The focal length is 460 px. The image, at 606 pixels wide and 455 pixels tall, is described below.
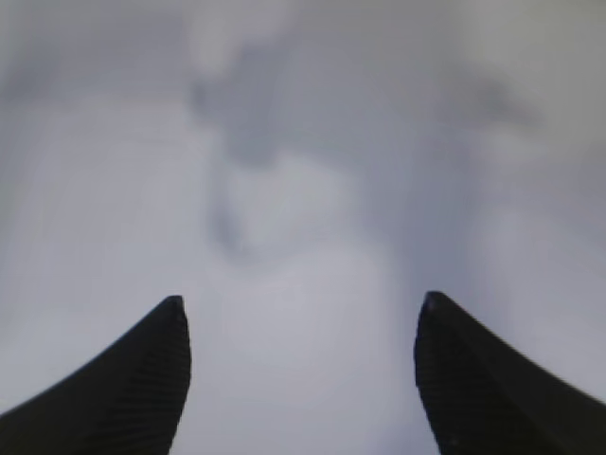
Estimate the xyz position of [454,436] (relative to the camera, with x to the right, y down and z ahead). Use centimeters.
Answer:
(3.1, 4.6, 9.6)

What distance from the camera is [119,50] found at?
252 millimetres

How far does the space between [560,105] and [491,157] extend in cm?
4.3

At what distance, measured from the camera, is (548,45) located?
0.798 ft

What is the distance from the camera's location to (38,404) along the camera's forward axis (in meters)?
0.072

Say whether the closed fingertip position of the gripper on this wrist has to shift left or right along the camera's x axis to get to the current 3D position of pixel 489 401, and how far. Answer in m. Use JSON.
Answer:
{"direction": "right", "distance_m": 0.032}

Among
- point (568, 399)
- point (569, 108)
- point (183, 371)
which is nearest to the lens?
point (568, 399)

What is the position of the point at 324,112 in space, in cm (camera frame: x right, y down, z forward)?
(1.0, -5.3, 25.1)

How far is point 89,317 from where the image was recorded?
0.270 metres

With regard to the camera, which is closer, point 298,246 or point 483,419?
point 483,419

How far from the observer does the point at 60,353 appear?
27.4 cm

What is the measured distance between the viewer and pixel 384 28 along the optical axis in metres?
0.245

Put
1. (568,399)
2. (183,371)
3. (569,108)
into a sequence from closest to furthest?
(568,399) < (183,371) < (569,108)

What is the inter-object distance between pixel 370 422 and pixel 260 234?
0.127 metres

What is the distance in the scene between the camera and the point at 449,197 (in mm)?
254

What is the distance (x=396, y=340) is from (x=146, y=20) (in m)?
0.223

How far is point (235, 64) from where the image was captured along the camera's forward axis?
0.250 metres

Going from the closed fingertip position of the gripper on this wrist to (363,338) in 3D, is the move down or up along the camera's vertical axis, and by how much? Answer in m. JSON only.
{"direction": "down", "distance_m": 0.048}

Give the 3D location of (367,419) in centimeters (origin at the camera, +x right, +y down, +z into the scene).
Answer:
(3.7, 12.2, 27.2)

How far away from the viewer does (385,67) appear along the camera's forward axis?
247 mm

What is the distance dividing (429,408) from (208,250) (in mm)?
176

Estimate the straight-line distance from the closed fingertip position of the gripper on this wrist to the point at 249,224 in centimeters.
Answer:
14.3

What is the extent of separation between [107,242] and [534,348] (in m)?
0.248

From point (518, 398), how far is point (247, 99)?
0.210m

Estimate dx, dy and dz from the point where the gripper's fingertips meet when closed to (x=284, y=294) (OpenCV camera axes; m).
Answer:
(-0.010, 0.023, 0.143)

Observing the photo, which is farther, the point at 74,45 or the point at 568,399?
the point at 74,45
